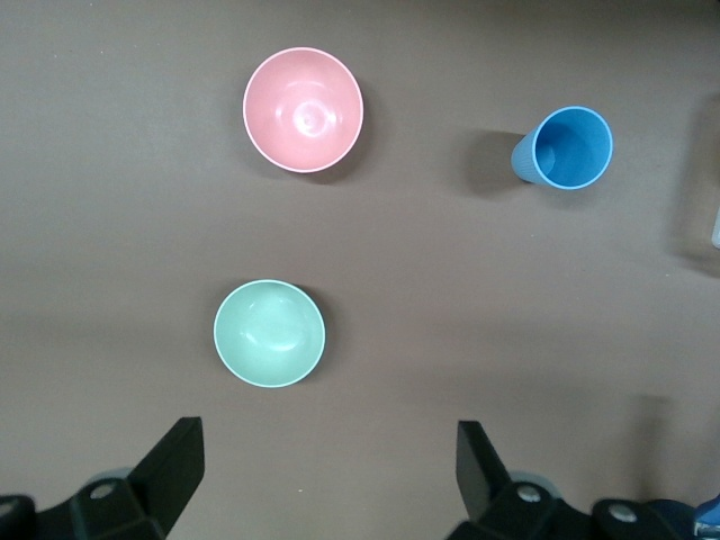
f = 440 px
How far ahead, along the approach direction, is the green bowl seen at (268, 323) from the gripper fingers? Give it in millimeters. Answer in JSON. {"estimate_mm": 408}
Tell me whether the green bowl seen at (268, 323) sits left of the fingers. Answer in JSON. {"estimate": true}
